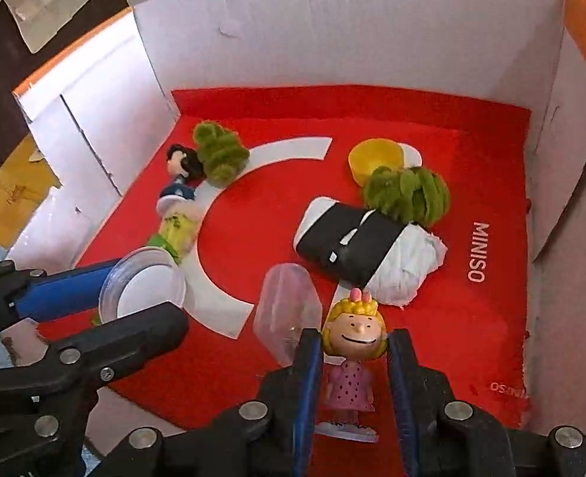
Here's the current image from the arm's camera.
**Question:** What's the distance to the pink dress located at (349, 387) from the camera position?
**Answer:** Roughly 10.7cm from the viewpoint.

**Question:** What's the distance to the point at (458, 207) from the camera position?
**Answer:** Roughly 17.1cm from the viewpoint.

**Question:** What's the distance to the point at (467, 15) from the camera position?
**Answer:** Roughly 14.5cm from the viewpoint.

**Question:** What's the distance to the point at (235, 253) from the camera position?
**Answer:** Roughly 18.9cm from the viewpoint.

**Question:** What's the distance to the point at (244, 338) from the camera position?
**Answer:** Roughly 15.6cm from the viewpoint.

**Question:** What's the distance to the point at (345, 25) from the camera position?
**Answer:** Roughly 18.1cm from the viewpoint.

